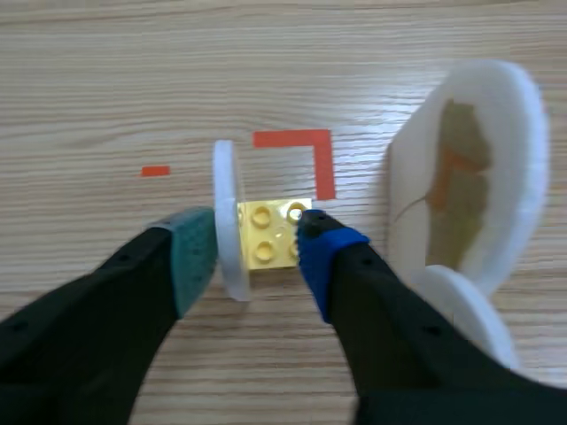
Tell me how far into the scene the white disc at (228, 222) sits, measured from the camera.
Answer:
About 4.7 in.
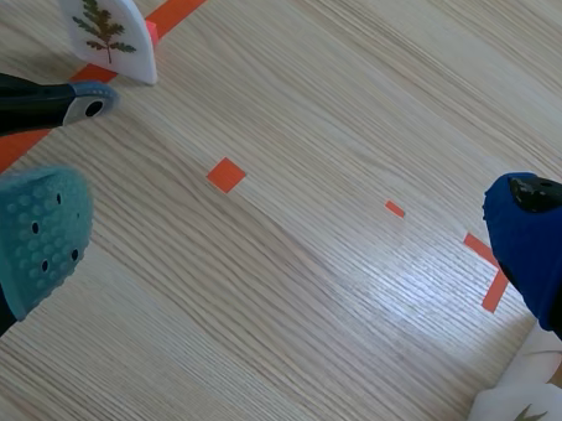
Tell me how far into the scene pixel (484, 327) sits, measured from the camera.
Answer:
About 13.0 in.
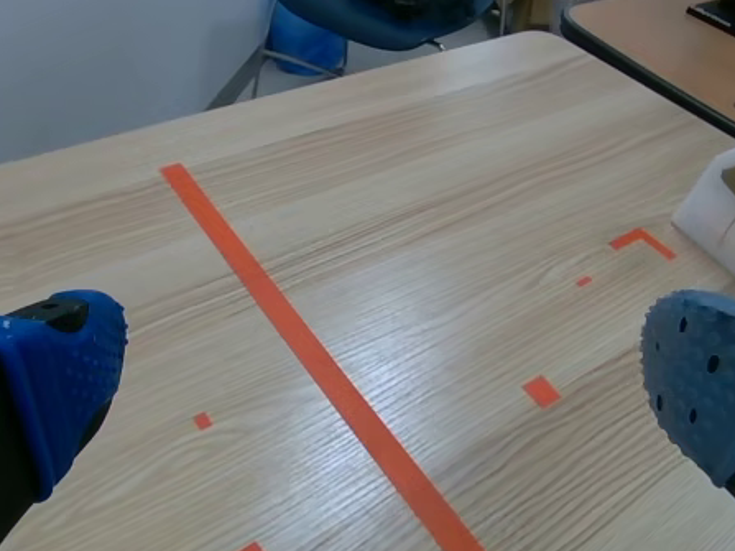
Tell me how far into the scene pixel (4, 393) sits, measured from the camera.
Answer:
About 3.3 in.
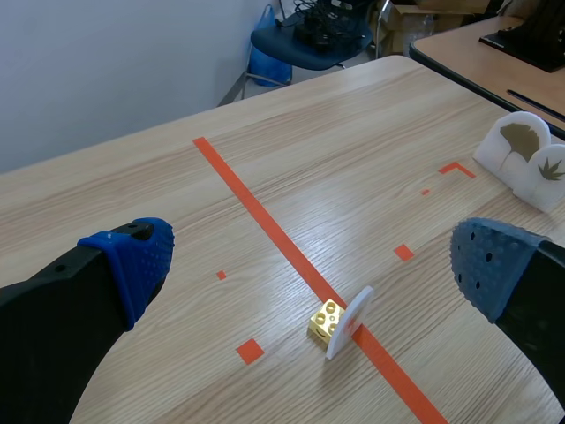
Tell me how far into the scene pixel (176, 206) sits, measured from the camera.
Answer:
About 17.6 in.
